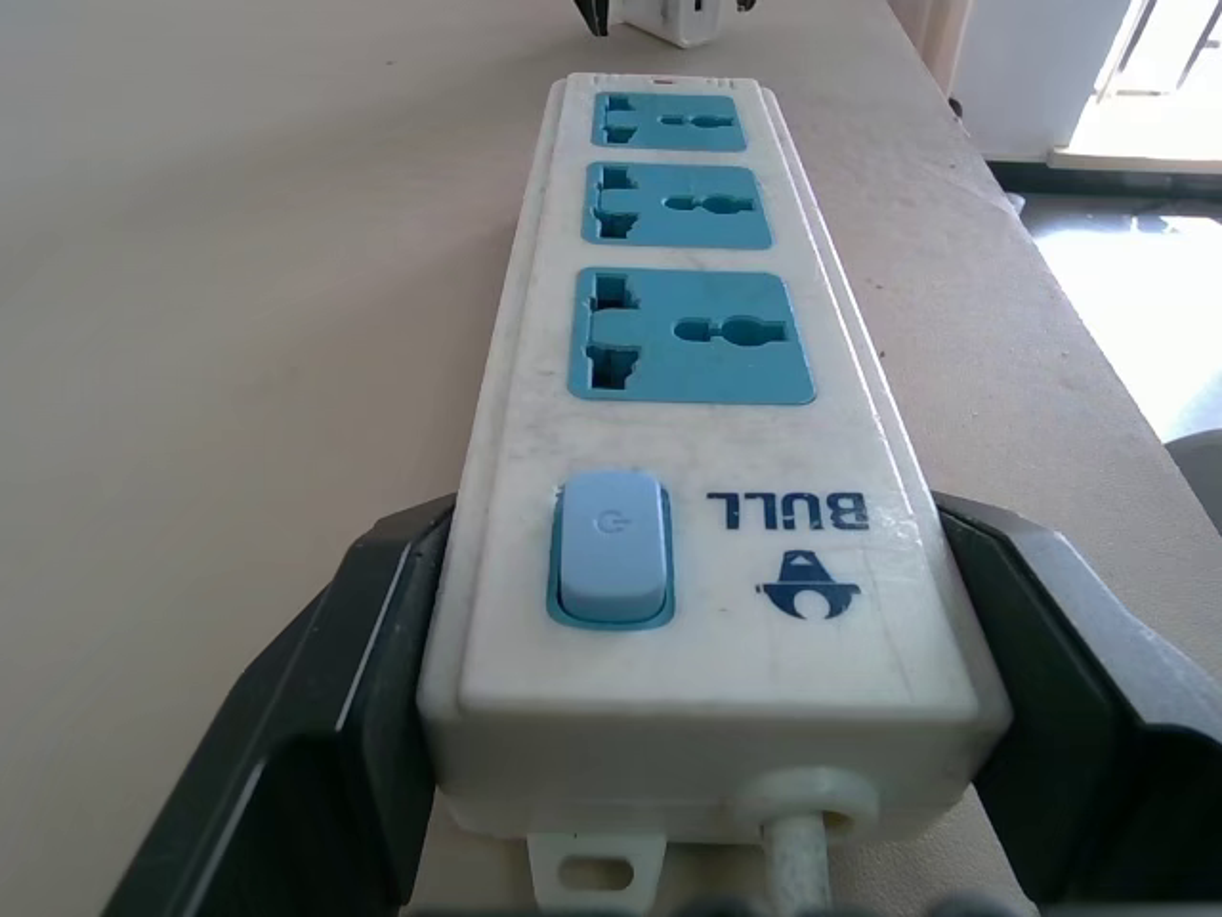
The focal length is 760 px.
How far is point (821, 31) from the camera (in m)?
0.303
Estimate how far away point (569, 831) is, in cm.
8.6
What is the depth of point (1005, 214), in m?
0.202
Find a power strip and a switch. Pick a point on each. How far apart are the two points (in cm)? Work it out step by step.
Power strip: pixel (707, 635), depth ≈ 7.3 cm
Switch: pixel (613, 514), depth ≈ 8.0 cm
Offset across the image ≈ 1.4 cm
Depth offset = 8.0 − 7.3 = 0.7 cm
Distance = √(offset across the image² + depth offset²) = √(1.4² + 0.7²) = 1.6 cm
